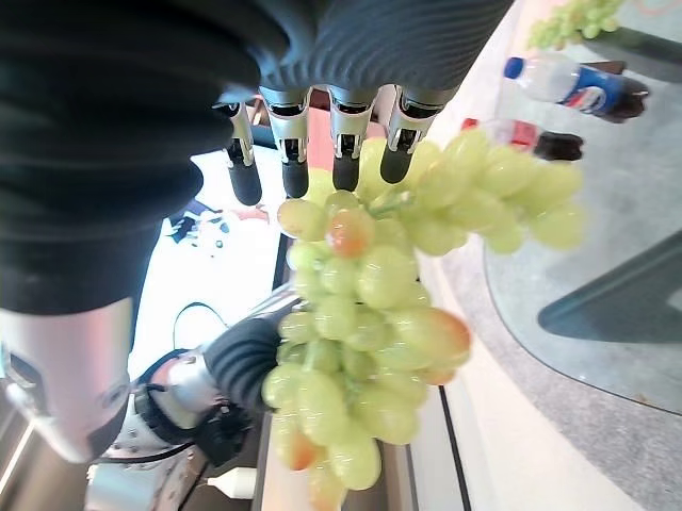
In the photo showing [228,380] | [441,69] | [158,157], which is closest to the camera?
[158,157]

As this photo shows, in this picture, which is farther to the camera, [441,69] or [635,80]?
[635,80]

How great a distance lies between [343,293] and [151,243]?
0.250 ft

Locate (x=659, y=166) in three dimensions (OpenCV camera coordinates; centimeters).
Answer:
(47.9, -15.4, 47.9)

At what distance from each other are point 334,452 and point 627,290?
0.58m

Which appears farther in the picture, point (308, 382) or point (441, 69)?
point (308, 382)

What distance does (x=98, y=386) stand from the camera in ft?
0.38

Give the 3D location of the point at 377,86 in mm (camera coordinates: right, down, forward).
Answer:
(15, -53, 96)

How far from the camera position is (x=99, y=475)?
0.24 meters

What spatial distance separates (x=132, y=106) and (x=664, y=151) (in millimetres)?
679

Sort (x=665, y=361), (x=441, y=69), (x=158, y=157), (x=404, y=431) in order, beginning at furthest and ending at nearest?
(x=665, y=361)
(x=404, y=431)
(x=441, y=69)
(x=158, y=157)

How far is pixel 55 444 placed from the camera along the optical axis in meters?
0.13

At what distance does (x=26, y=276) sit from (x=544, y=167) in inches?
6.66

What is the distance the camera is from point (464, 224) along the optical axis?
145 mm

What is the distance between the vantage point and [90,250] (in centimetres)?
6.4

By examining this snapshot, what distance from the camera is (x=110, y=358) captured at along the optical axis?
10.6 centimetres

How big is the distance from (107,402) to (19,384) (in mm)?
30

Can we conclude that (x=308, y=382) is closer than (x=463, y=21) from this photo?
No

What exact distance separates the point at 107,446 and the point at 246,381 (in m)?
0.07

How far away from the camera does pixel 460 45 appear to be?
0.255 ft

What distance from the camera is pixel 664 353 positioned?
0.45 meters

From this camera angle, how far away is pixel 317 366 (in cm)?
14.5

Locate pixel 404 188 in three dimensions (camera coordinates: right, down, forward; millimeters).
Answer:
(38, -40, 160)
